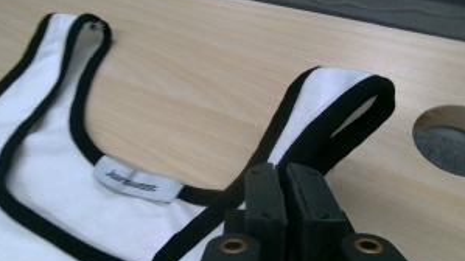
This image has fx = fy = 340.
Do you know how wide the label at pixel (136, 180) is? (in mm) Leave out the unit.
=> 15
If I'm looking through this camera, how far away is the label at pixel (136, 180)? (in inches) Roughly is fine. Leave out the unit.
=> 7
